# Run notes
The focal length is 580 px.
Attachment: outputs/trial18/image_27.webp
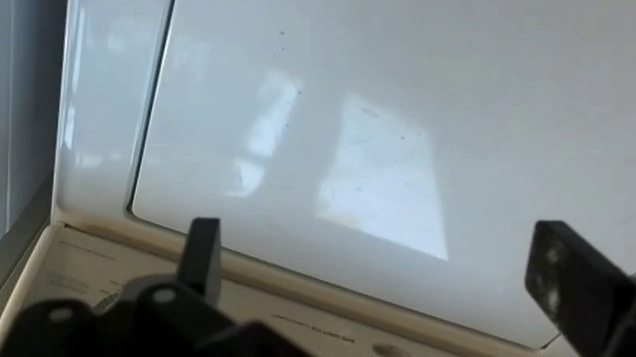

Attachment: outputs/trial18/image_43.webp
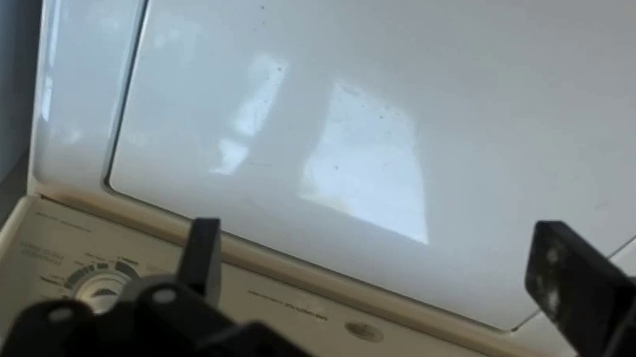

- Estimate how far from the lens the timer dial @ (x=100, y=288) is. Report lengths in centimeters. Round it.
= 59
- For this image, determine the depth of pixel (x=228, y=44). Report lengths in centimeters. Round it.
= 49
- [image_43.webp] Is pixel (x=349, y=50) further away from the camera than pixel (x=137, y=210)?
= no
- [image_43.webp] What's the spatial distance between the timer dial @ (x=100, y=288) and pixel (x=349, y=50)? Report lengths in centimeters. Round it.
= 36
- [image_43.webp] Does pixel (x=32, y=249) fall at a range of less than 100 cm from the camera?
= yes
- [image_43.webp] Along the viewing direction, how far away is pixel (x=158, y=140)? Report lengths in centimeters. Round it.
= 57
